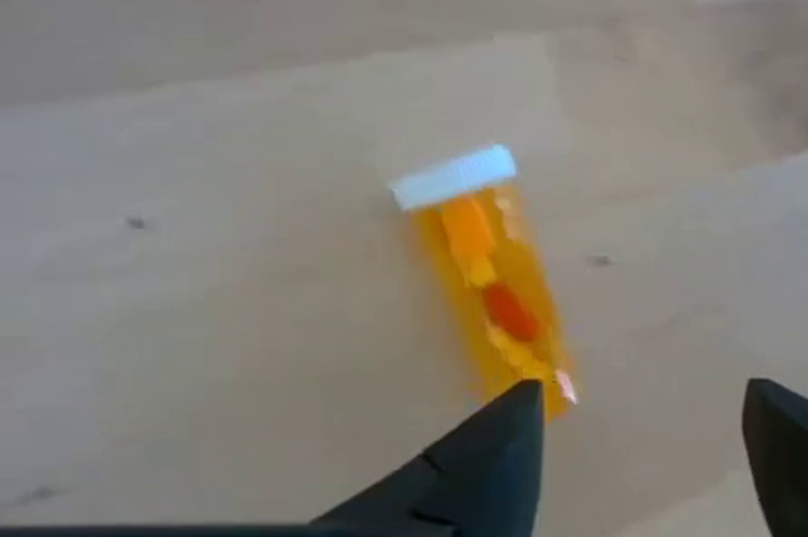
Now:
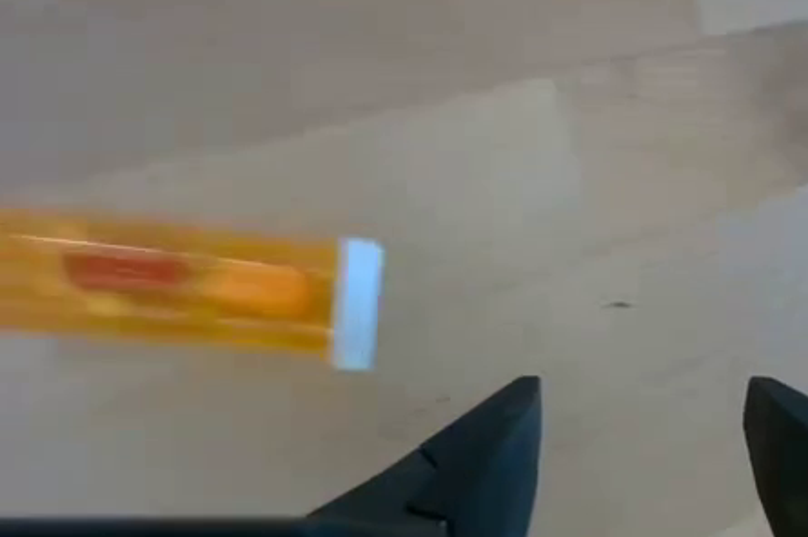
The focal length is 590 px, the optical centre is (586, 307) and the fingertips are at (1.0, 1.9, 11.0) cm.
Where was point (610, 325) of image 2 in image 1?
[592, 281]
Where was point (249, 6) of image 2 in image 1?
out of view
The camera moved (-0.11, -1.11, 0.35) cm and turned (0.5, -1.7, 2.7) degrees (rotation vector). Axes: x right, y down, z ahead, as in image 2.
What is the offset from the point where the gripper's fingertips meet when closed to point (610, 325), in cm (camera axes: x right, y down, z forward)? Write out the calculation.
In image 1: (592, 281)
Lens distortion: small
Corrected for the turn = (592, 281) rotated by (-0.5, 1.7, -2.7) degrees = (608, 285)
Shift in y = 285 - 325 = -40 px
Pixels from centre = 285 - 307 = -22 px
Depth = (focal length · move down - pixels from centre · move ahead) / shift = (590 · (-1.11) - (-22) · 0.35) / (-40) = (-654.9 - (-7.7)) / (-40) = -647.2 / (-40) = 16.2 cm
Right of the camera = (x - centre x) · depth / focal length = (610 - 586) · 16.2 / 590 = 0.7 cm
Down from the camera = (y - centre y) · depth / focal length = (325 - 307) · 16.2 / 590 = 0.5 cm
Offset = (right, down, depth) - fingertips = (0.7, 0.5, 16.2) - (1.0, 1.9, 11.0) = (-0.3, -1.4, 5.2) cm
Would closing now pinch that exact spot? no
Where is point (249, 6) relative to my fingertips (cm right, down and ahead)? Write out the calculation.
In image 1: out of view, so can't triangulate
Depth by eye ≈ 11.5 cm
Right of the camera ≈ -6.7 cm
Down from the camera ≈ -6.0 cm
Offset = (right, down, depth) - fingertips = (-6.7, -6.0, 11.5) - (1.0, 1.9, 11.0) = (-7.7, -7.9, 0.5) cm
Would closing now pinch that exact spot? no
